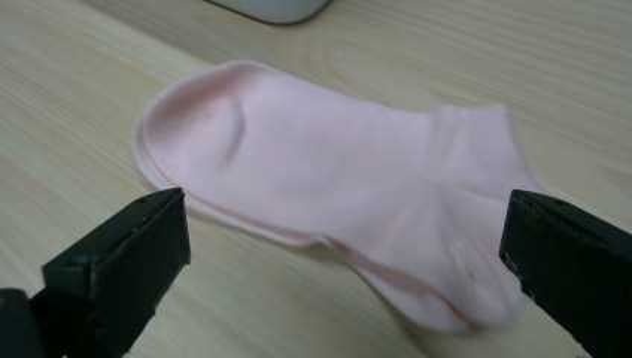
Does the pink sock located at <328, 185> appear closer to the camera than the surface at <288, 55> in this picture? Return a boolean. True
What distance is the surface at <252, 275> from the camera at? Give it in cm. Around 14.0 cm
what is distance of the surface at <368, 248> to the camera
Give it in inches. Around 5.5 in
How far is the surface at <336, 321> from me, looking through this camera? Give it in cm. Around 13.0 cm
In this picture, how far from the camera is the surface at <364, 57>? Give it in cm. Around 18.8 cm
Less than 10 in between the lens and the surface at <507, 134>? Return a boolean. True
